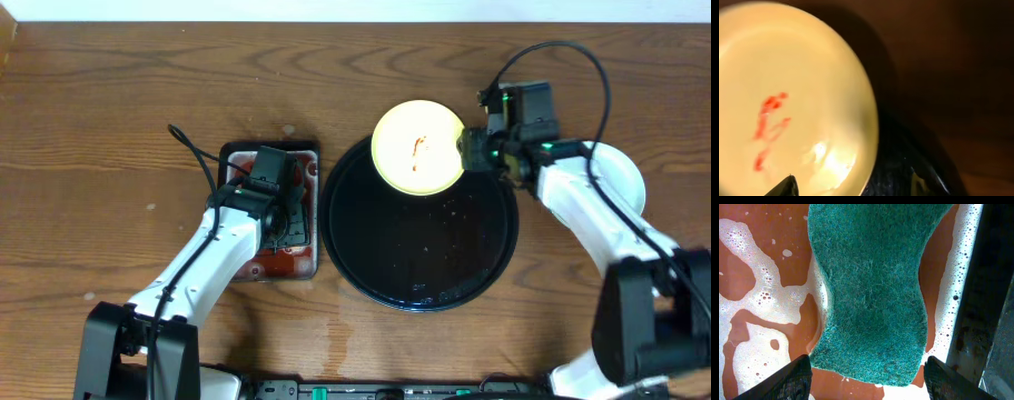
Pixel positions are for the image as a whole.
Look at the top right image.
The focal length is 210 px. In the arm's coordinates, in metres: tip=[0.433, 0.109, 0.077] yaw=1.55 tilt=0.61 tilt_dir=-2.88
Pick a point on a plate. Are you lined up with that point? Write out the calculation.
Plate: at (761, 109)
Spot straight below the gripper: (866, 172)
Gap right in the picture: about -0.090 m
Gap up in the picture: about 0.052 m
Picture right, in the arm's axes = (cos(yaw), sin(yaw)) = (cos(1.55), sin(1.55)) = (0.021, 1.000)
Picture up, in the arm's axes = (-sin(yaw), cos(yaw)) = (-1.000, 0.021)
Move = gap right * picture right + gap up * picture up = -0.090 * (0.021, 1.000) + 0.052 * (-1.000, 0.021) = (-0.054, -0.089) m
New position = tip + move = (0.433, 0.109) + (-0.054, -0.089) = (0.379, 0.020) m
Length of the move = sqrt((-0.054)^2 + (-0.089)^2) = 0.104 m
Lined up (within 0.02 m)? 0.104 >= 0.02, so no
